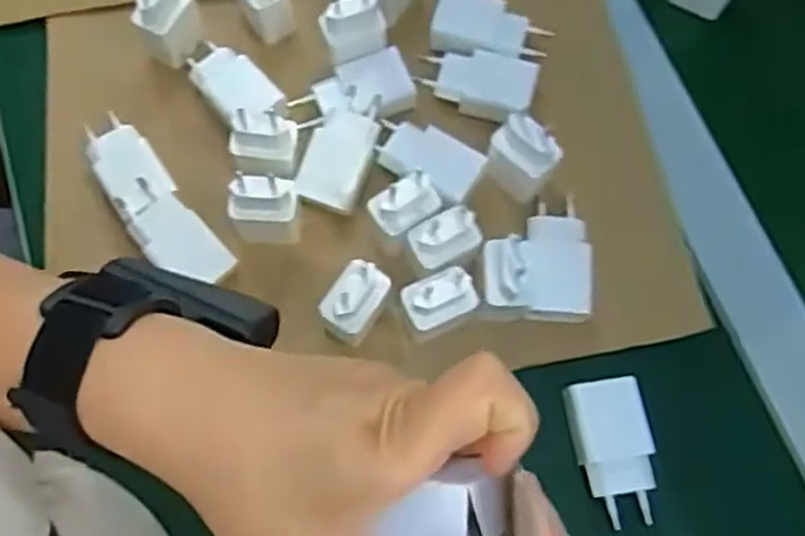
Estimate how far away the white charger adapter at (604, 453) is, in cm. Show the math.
Endpoints: (612, 378), (649, 526)
True size ≈ 8.7 cm
Apparent size = √((649 − 612)² + (526 − 378)²) = 153 px
Focal length ≈ 790 px
Distance from the camera = focal length × true size / apparent size = 790 × 8.7 / 153 = 44.9 cm
